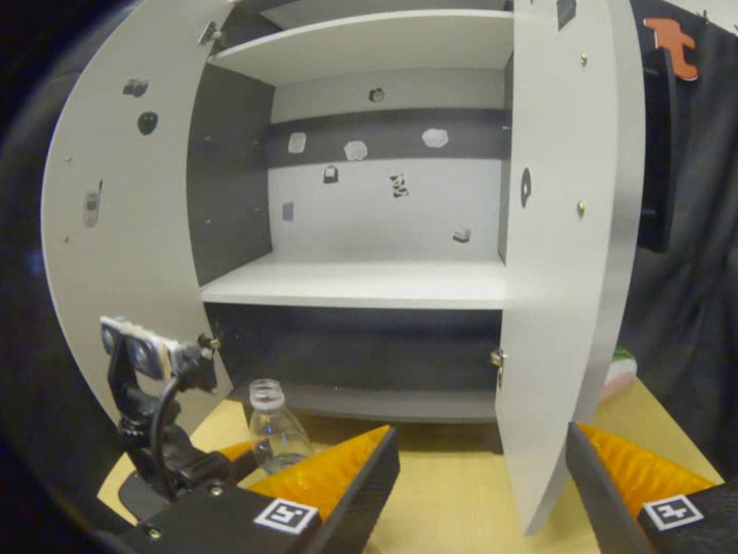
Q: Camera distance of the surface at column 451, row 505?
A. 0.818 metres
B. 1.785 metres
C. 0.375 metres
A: C. 0.375 metres
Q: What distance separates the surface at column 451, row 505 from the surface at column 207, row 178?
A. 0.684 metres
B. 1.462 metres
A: A. 0.684 metres
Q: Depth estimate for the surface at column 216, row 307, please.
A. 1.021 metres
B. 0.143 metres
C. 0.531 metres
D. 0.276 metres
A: C. 0.531 metres
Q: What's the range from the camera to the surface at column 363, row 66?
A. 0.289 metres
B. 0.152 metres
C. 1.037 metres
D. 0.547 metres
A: D. 0.547 metres
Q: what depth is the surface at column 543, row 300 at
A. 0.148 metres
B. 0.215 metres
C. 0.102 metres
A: B. 0.215 metres
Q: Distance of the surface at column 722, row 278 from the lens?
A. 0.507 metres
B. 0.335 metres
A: A. 0.507 metres
